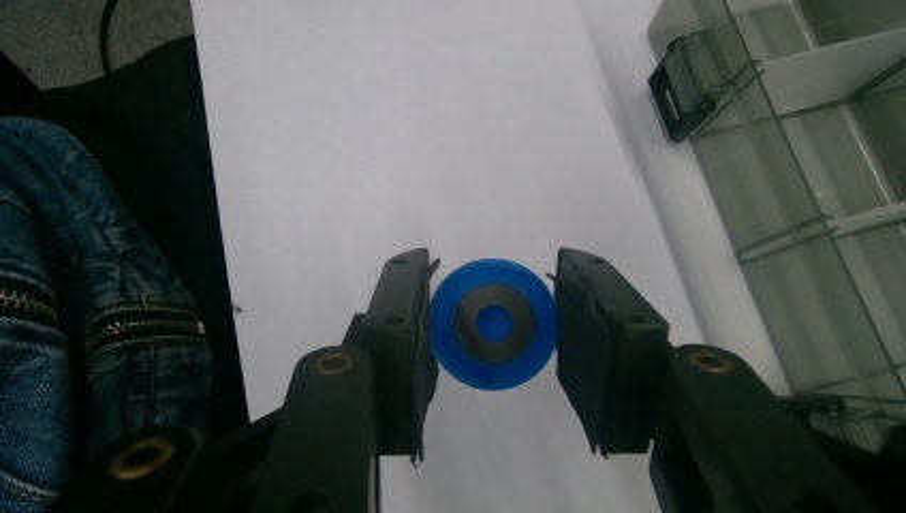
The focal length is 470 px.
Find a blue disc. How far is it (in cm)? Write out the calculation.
Position in the image: (492, 302)
Edge pixels: (493, 259), (493, 390)
Apparent size = 390 − 259 = 131 px
True size ≈ 2.6 cm
Depth = focal length × true size ÷ apparent size = 470 × 2.6 ÷ 131 = 9.3 cm
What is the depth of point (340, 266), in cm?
16.0
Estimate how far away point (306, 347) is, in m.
0.154
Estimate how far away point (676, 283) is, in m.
0.160
